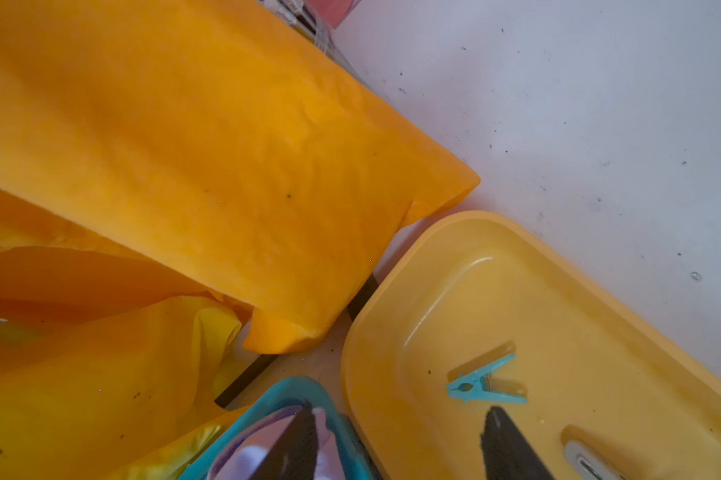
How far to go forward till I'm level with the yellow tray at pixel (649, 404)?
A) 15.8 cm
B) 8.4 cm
B
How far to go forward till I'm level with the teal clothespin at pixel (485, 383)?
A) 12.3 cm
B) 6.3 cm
A
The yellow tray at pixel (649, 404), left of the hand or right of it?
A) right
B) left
A
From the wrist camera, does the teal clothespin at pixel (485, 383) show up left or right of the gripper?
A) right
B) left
A
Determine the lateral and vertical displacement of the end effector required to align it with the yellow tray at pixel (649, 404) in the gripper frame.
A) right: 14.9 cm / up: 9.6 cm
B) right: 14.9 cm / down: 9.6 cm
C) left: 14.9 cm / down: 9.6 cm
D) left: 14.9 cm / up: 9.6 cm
B
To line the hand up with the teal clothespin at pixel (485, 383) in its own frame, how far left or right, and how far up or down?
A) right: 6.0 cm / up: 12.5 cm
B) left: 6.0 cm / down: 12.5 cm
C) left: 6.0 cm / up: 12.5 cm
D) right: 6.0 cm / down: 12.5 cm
D
